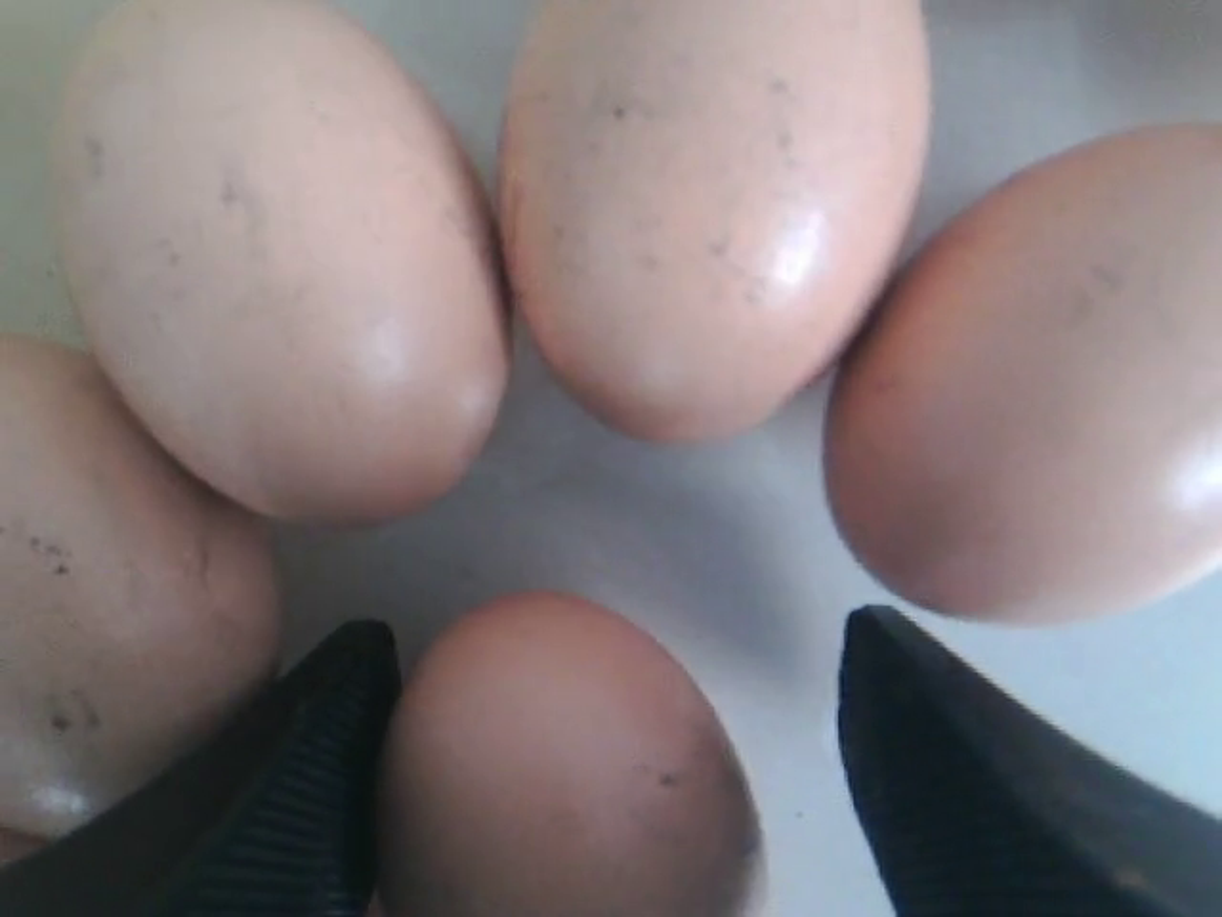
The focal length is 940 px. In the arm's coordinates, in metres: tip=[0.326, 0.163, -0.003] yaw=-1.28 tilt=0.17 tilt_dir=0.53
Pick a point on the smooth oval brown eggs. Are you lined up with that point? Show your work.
Smooth oval brown eggs: pixel (564, 767)
Where the gripper would land: (620, 685)
Error right in the image ~ -0.005 m
Error up in the image ~ 0.008 m (as if seen from straight overhead; perspective puts the point's pixel below the landing spot)
Image right, in the arm's axes = (cos(yaw), sin(yaw)) = (cos(-1.28), sin(-1.28)) = (0.287, -0.958)
Image up, in the arm's axes = (-sin(yaw), cos(yaw)) = (0.958, 0.287)
Move = error right * image right + error up * image up = -0.005 * (0.287, -0.958) + 0.008 * (0.958, 0.287) = (0.006, 0.007) m
Goal = tip + move = (0.326, 0.163) + (0.006, 0.007) = (0.332, 0.170) m
Length of the move = sqrt(0.006**2 + 0.007**2) = 0.009 m
Lined up (within 0.02 m)? 0.009 < 0.02, so yes
